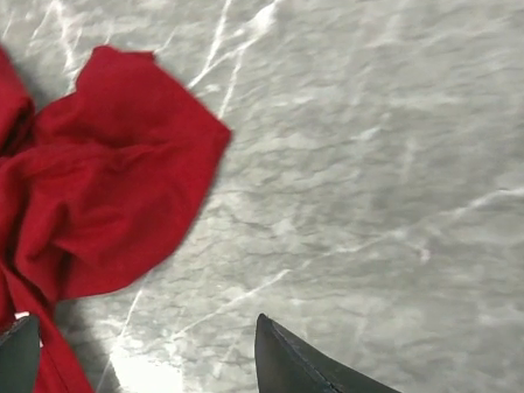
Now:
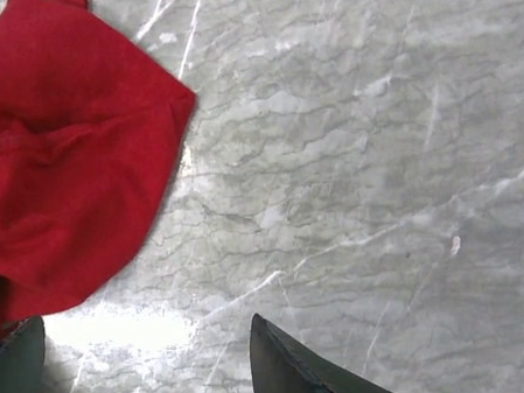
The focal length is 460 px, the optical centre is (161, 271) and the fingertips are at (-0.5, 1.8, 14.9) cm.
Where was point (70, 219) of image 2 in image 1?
[131, 214]
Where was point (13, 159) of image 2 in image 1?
[96, 163]
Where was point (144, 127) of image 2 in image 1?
[191, 151]
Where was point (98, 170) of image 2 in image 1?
[154, 180]
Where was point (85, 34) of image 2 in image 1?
[152, 80]
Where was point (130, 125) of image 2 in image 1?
[180, 149]
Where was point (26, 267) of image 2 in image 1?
[92, 249]
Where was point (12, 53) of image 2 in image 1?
[98, 87]
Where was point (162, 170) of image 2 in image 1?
[202, 185]
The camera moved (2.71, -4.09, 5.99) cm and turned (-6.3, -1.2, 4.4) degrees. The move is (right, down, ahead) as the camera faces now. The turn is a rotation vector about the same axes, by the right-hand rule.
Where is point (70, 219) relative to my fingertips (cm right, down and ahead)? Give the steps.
In image 1: (131, 214)
Lens distortion: small
Without the rotation = (131, 214) rotated by (6.3, 1.2, -4.4) degrees = (134, 164)
Shift in x = 134 − 70 = 64 px
Pixels from centre = 134 − 161 = -27 px
Depth = (focal length × move right − pixels from centre × move ahead) / shift = (460 × 2.71 − (-27) × 5.99) / 64 = (1246.6 − (-161.73)) / 64 = 1408.33 / 64 = 22.0 cm
Right of the camera = (x − centre x) × depth / focal length = (70 − 161) × 22.0 / 460 = -4.4 cm
Down from the camera = (y − centre y) × depth / focal length = (219 − 271) × 22.0 / 460 = -2.5 cm
From the fingertips = (right, down, depth) − fingertips = (-4.4, -2.5, 22.0) − (-0.5, 1.8, 14.9) = (-3.9, -4.3, 7.1) cm
Between the fingers? no
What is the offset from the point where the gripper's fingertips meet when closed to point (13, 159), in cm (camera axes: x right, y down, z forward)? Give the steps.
In image 1: (96, 163)
Lens distortion: small
Without the rotation = (96, 163) rotated by (6.3, 1.2, -4.4) degrees = (94, 114)
Shift in x = 94 − 13 = 81 px
Pixels from centre = 94 − 161 = -67 px
Depth = (focal length × move right − pixels from centre × move ahead) / shift = (460 × 2.71 − (-67) × 5.99) / 81 = (1246.6 − (-401.33)) / 81 = 1647.93 / 81 = 20.3 cm
Right of the camera = (x − centre x) × depth / focal length = (13 − 161) × 20.3 / 460 = -6.5 cm
Down from the camera = (y − centre y) × depth / focal length = (159 − 271) × 20.3 / 460 = -4.9 cm
From the fingertips = (right, down, depth) − fingertips = (-6.5, -4.9, 20.3) − (-0.5, 1.8, 14.9) = (-6.0, -6.7, 5.4) cm
Between the fingers? no
